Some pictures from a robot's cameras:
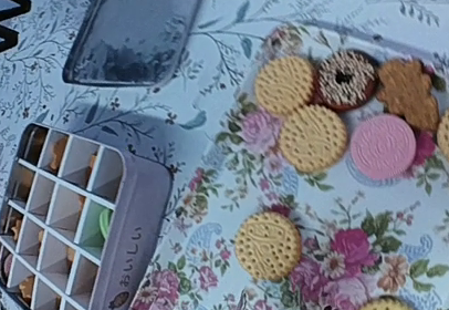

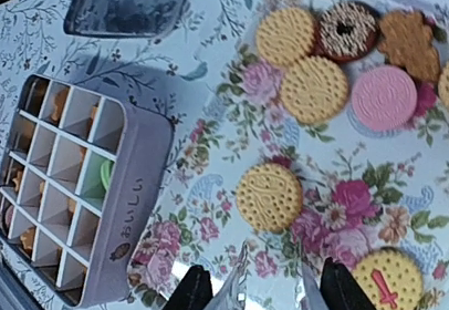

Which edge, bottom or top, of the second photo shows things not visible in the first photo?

bottom

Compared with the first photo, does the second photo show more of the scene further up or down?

down

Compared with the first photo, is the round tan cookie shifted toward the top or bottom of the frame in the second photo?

top

